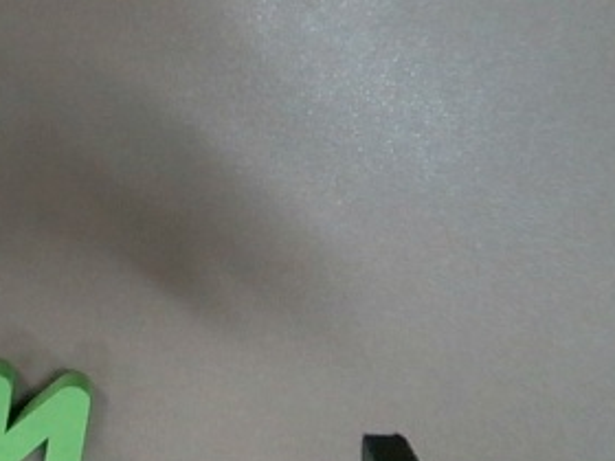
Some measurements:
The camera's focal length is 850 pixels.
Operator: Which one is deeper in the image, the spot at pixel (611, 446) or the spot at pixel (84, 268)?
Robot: the spot at pixel (611, 446)
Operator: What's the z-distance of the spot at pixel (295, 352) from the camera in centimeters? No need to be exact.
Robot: about 23 centimetres
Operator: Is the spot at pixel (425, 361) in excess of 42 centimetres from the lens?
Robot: no
